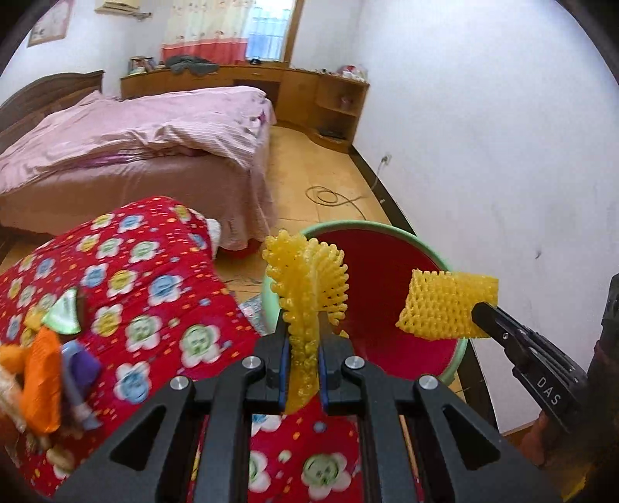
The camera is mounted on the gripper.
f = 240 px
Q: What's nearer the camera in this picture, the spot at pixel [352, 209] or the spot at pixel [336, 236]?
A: the spot at pixel [336, 236]
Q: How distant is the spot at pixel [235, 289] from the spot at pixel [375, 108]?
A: 182.7 cm
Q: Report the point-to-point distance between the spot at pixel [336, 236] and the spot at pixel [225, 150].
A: 53.8 cm
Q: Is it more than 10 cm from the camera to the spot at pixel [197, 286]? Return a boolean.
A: true
